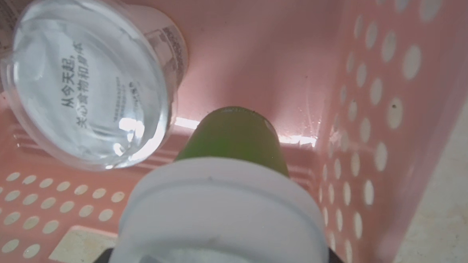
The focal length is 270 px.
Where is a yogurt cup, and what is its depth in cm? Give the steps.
Location: (94, 69)
Opposite edges: (8, 56), (173, 105)
Span in pixels = sqrt((173 - 8)^2 + (105 - 56)^2) = 172 px
Physical span: about 7.2 cm
Depth = focal length * physical span / span in pixels = 270 * 7.2 / 172 = 11.3 cm
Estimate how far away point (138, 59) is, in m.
0.098
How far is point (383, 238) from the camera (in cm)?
8.6
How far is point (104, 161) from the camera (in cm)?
12.3
